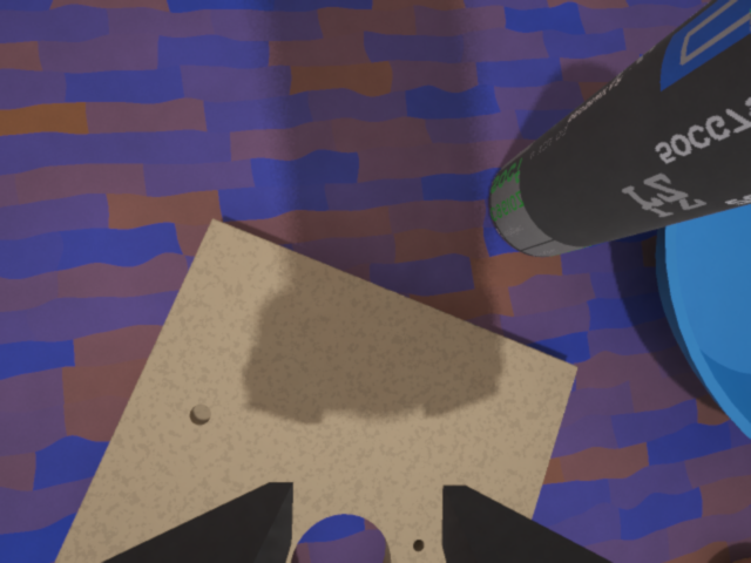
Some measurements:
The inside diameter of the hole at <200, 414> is 0.008 m.
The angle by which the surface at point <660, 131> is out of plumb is 0°.
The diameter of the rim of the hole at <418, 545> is 0.005 m.
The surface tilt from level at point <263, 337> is 0°.
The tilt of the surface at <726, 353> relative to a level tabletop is 0°.
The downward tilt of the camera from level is 80°.
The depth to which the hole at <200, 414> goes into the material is 0.004 m.
